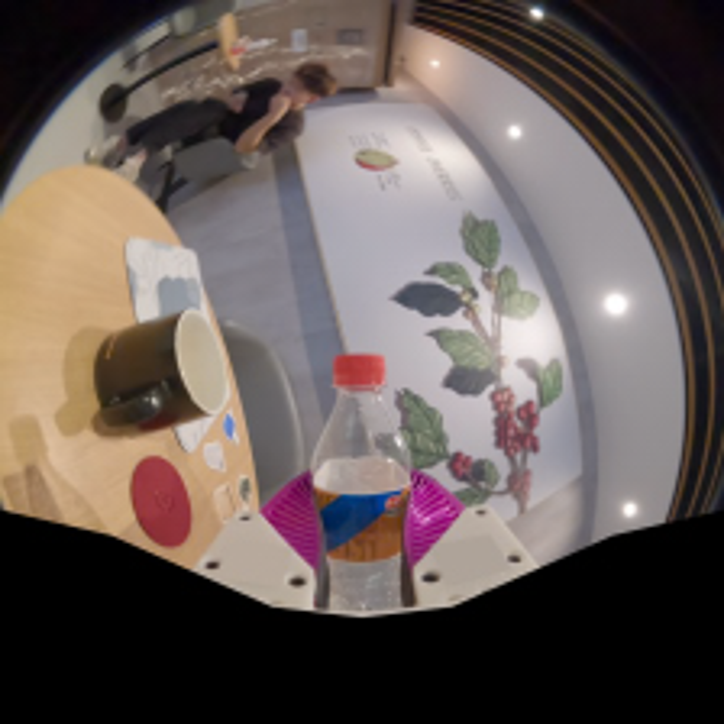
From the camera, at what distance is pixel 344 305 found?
1262 millimetres

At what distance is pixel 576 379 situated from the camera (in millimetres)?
1317

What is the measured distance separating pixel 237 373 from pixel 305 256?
67.6 cm

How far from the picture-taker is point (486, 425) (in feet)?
4.048

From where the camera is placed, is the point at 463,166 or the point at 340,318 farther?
the point at 463,166

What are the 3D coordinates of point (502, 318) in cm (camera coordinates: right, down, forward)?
(71.6, -21.7, 131.0)

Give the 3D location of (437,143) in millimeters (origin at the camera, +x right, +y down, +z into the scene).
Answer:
(536, -1539, 1500)

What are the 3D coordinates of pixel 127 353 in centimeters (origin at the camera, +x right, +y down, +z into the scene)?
(-16.0, -0.5, 14.2)

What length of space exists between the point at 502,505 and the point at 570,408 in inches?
26.67

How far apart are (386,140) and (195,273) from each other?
5.838 ft

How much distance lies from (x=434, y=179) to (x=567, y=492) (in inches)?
82.58

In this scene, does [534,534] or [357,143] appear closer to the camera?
[534,534]

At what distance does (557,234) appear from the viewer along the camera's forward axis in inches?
52.14

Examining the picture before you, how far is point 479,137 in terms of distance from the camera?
157.4 centimetres

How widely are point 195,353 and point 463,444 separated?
1260mm

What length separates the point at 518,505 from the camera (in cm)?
119.7

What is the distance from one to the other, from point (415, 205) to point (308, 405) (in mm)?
1192

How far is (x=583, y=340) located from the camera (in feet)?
4.418

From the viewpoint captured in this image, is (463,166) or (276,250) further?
(463,166)

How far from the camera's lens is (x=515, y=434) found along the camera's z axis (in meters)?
1.239

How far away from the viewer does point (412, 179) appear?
141.2cm
